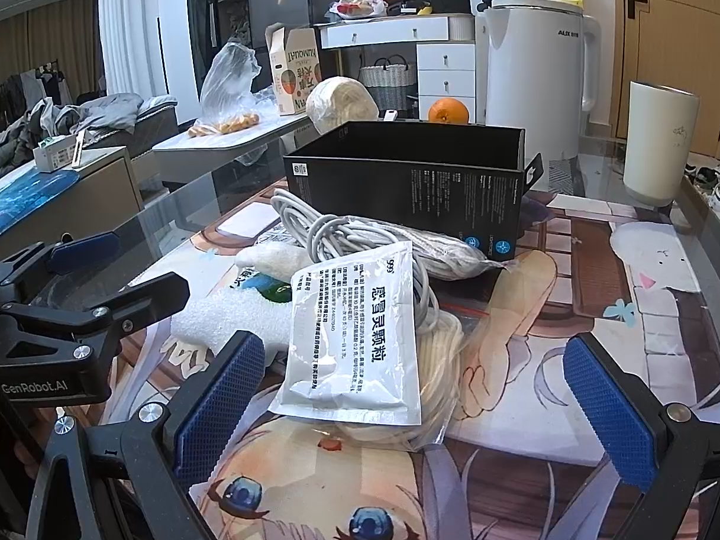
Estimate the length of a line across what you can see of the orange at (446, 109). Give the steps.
Physical span ≈ 6.2 cm
Edge pixels: (429, 108), (469, 112)
Span in the image = √((469 - 429)² + (112 - 108)²) = 40 px
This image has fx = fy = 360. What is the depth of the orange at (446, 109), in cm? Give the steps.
Distance from the camera = focal length × physical span / span in the image = 360 × 6.2 / 40 = 55.8 cm
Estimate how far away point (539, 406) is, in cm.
15.4
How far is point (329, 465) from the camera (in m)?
0.130
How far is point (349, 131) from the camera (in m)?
0.348
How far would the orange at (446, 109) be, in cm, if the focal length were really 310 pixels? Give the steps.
Distance from the camera = focal length × physical span / span in the image = 310 × 6.2 / 40 = 48.0 cm
